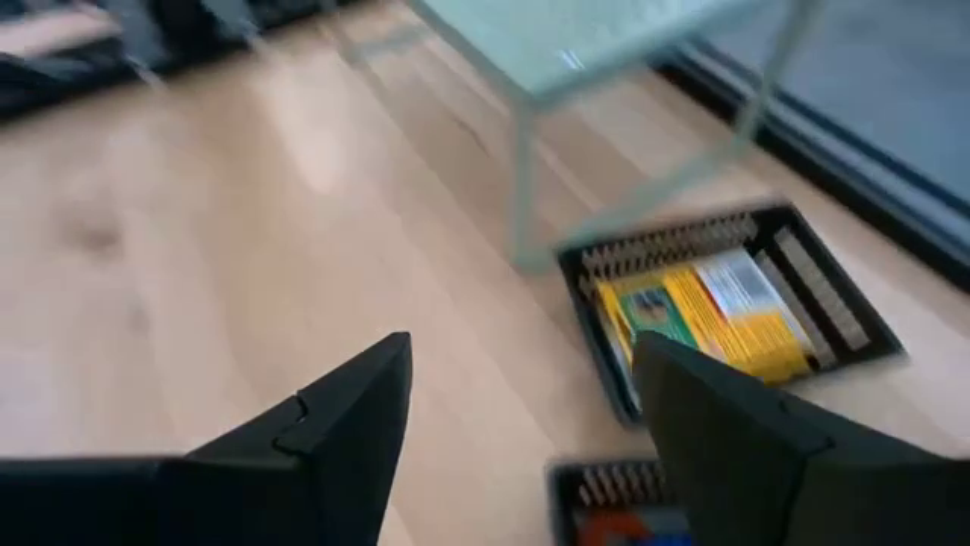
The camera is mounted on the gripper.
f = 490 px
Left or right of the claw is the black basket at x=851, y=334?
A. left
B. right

B

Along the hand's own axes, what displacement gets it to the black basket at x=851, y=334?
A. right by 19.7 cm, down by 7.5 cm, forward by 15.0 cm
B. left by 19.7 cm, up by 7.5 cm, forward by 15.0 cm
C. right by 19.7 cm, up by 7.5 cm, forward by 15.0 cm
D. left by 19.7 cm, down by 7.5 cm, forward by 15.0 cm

A

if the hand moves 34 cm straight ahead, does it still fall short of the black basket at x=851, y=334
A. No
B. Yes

A

